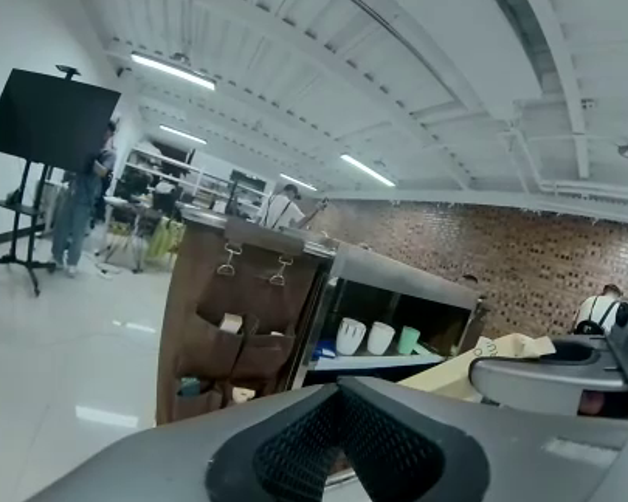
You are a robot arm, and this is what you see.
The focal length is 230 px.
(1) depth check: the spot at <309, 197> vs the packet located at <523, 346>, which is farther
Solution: The spot at <309, 197>
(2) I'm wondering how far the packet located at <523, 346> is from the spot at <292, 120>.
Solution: About 4.03 meters
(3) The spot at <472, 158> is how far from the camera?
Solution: About 2.64 meters
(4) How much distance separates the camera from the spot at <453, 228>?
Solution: About 3.24 meters
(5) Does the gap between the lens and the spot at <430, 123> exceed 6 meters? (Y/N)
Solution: N
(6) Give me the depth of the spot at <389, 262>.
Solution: About 0.55 meters
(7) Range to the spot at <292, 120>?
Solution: About 3.48 meters
